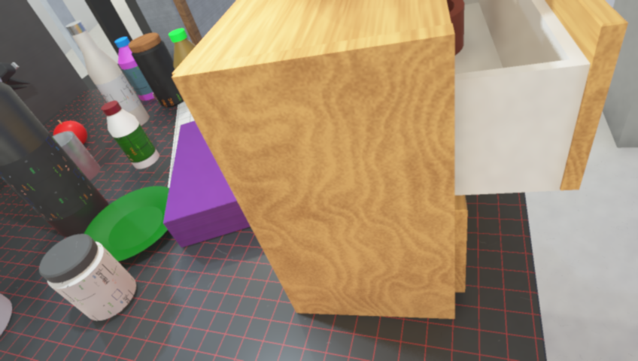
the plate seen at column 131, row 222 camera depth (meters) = 0.62
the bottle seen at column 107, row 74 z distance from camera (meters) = 0.80
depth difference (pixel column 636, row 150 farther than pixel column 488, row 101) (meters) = 1.11
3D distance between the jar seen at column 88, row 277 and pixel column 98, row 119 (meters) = 0.64
